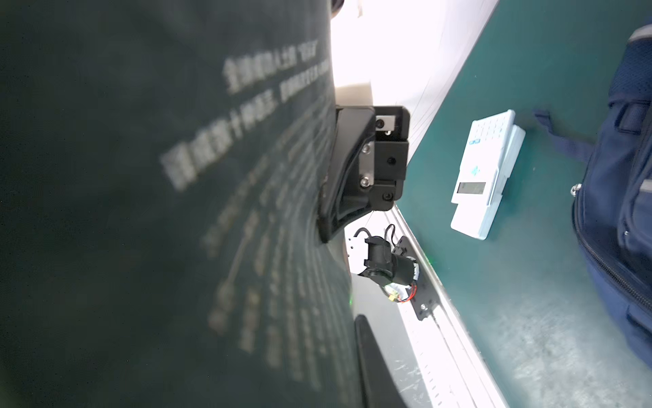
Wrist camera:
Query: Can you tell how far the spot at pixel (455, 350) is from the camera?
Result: 39.2 centimeters
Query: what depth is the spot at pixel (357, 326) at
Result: 8.1 centimeters
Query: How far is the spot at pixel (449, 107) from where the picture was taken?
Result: 61.4 centimeters
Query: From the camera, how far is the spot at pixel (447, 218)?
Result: 50.2 centimeters
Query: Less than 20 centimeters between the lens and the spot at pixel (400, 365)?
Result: no
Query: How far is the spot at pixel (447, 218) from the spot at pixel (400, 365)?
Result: 31.5 centimeters
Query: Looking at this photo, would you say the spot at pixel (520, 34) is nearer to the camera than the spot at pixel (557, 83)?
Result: no
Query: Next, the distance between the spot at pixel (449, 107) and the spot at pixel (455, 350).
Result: 53.3 centimeters
